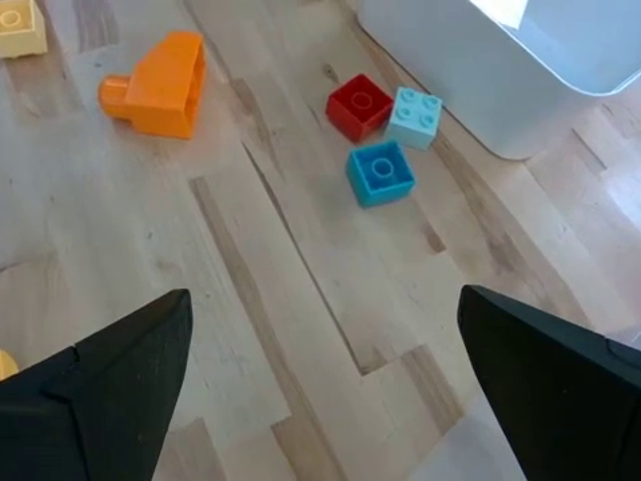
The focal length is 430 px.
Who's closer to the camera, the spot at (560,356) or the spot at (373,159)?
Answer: spot at (560,356)
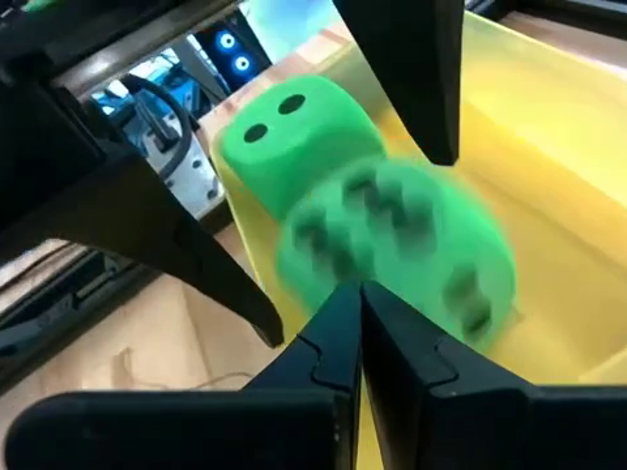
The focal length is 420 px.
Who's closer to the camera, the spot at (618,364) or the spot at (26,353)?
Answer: spot at (618,364)
